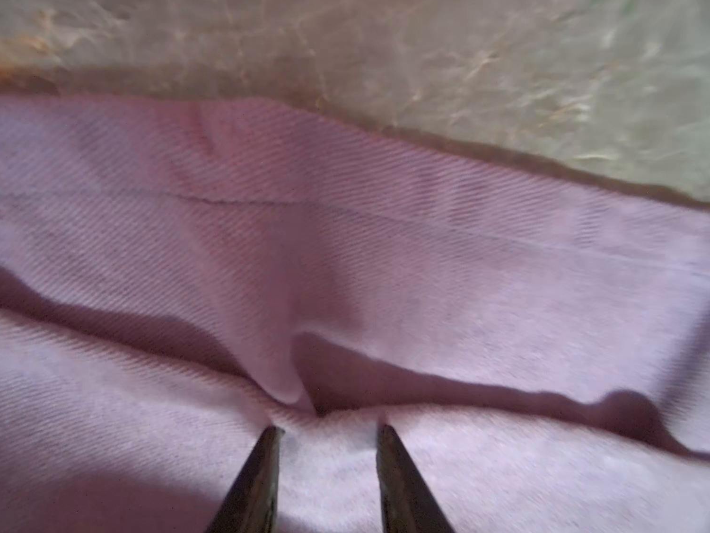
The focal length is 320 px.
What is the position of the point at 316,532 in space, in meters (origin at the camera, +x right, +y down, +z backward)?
(-0.015, 0.094, -0.120)

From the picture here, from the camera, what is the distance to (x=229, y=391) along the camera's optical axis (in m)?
0.094

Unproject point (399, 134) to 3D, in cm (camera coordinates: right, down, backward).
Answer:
(1.1, -3.2, -8.5)

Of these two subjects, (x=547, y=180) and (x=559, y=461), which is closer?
(x=547, y=180)

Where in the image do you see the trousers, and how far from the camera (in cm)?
(369, 226), 9.1 cm

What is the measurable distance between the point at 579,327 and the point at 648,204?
0.128ft

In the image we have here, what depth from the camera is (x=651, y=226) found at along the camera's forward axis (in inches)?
4.04

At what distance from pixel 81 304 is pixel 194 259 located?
3.5 centimetres

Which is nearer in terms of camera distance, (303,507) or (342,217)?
(342,217)

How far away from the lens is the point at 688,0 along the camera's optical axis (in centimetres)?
8.3

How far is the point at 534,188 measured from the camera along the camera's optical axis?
94mm

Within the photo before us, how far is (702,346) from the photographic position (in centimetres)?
11.8

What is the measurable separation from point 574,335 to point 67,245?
0.154 meters

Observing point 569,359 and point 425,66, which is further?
point 569,359

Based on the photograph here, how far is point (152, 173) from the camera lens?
0.076 metres

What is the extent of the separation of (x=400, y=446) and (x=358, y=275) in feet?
0.146

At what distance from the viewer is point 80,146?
7.1cm

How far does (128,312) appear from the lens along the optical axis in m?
0.086
